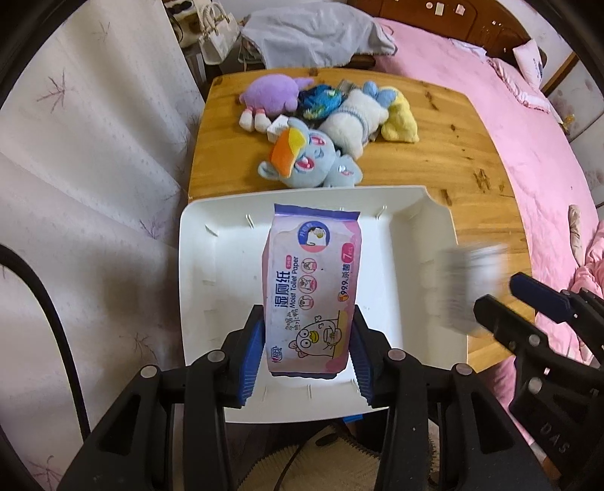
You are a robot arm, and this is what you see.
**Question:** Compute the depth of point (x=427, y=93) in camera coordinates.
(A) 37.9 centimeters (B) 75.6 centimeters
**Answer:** A

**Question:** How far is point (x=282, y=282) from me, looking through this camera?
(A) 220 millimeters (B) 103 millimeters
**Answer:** B

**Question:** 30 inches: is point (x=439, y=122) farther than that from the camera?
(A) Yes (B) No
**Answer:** B

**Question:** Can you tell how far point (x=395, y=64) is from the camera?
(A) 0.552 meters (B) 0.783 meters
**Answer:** A

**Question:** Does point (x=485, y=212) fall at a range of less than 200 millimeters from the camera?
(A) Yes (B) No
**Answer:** B

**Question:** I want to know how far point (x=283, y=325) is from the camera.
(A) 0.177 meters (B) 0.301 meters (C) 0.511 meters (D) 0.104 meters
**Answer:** D

